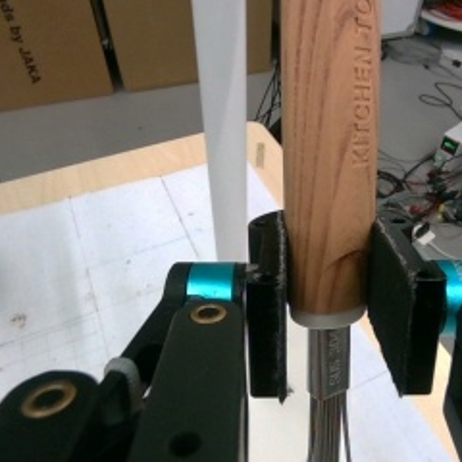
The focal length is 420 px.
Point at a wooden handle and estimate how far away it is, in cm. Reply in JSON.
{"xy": [330, 33], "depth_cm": 8.9}
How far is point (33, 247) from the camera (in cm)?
51.7
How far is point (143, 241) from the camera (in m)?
0.53
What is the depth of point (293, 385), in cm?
40.1
